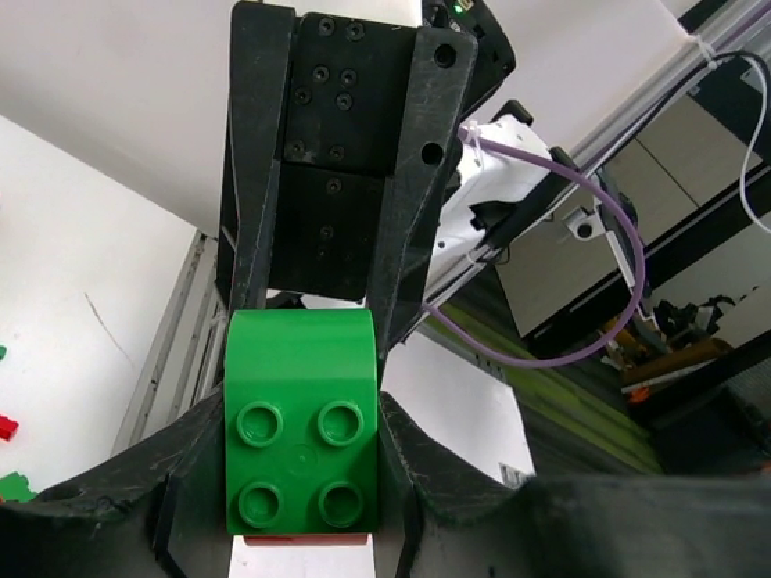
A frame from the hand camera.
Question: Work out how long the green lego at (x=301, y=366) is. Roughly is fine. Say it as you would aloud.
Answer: five centimetres

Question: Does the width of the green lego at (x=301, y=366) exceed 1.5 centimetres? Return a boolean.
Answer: true

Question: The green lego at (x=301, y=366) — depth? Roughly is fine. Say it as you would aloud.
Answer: twelve centimetres

